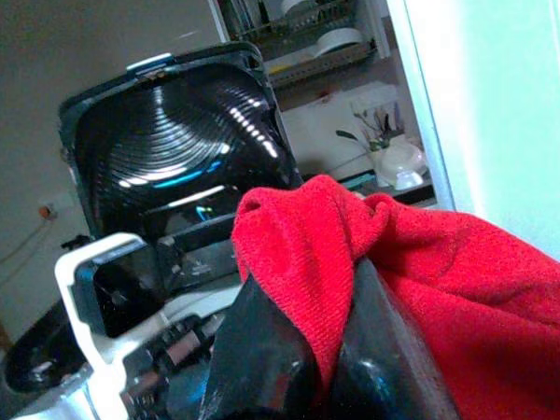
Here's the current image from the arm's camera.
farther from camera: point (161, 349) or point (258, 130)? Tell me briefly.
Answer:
Point (258, 130) is further.
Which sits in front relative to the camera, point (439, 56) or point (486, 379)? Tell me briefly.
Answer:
Should be point (486, 379).
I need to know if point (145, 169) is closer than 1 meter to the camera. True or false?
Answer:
True
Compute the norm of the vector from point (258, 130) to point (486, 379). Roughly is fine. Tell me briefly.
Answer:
Roughly 0.75 meters.
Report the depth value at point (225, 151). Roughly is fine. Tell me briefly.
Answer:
0.80 meters, roughly.
